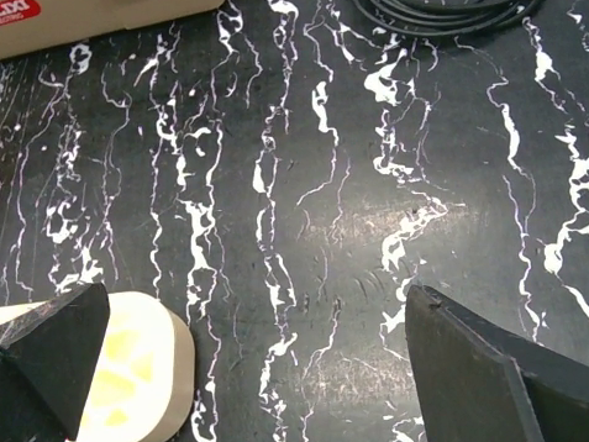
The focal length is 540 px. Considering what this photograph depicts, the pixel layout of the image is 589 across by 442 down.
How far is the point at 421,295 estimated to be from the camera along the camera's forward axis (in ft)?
0.444

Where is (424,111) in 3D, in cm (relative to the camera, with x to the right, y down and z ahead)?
(10.3, -8.7, 43.2)

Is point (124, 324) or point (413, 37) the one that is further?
point (413, 37)

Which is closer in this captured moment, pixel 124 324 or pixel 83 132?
pixel 124 324

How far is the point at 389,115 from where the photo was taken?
0.439 meters

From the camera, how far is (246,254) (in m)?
0.414

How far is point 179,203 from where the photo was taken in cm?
44.9

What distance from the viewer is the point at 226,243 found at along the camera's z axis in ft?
1.385

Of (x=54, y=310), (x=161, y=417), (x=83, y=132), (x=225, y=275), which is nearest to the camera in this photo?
(x=54, y=310)

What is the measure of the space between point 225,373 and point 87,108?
303 mm

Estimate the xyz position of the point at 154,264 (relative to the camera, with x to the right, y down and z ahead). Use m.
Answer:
(-0.113, 0.035, 0.429)

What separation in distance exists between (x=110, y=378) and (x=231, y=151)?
0.688 feet

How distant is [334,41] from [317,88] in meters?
0.052

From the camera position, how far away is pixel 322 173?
0.429 meters

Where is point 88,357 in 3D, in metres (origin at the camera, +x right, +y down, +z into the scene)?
(-0.052, 0.034, 0.132)

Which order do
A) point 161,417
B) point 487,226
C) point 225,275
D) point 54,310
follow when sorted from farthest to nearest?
point 225,275 → point 487,226 → point 161,417 → point 54,310

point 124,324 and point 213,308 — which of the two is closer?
point 124,324

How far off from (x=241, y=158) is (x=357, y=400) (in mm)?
217

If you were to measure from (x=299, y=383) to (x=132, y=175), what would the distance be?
23.6 centimetres

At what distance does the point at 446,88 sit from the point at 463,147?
0.189 feet

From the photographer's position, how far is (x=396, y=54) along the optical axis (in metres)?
0.462

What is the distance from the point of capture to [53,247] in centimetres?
45.8

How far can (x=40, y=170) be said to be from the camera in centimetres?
49.9
